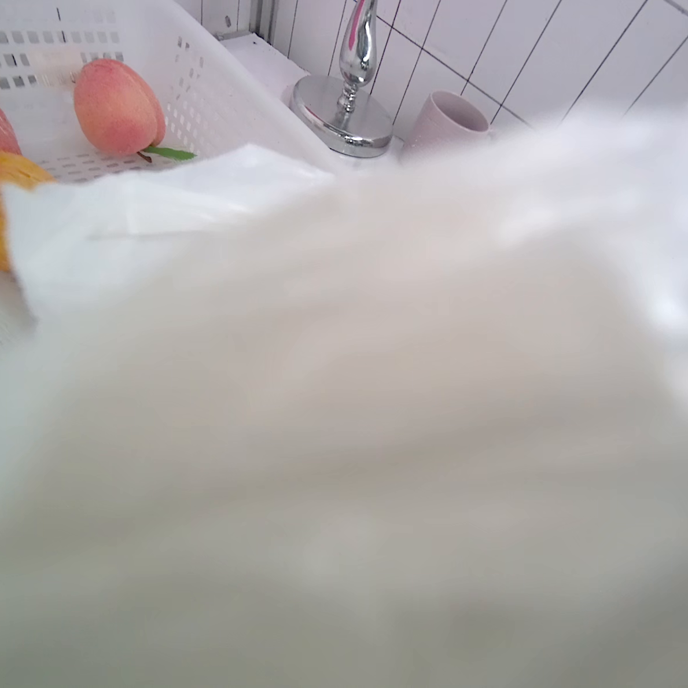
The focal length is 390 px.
1. how far left right up down to get on the white basket at (205, 91)
1. 14.4 cm left; 12.5 cm down
2. 14.4 cm right; 12.5 cm down
3. 14.4 cm left; 12.5 cm up
4. 14.4 cm right; 12.5 cm up
3
2. What's the z-distance of the white basket at (205, 91) from the camera?
1. 58.5 cm
2. 93.8 cm
3. 36.5 cm
3
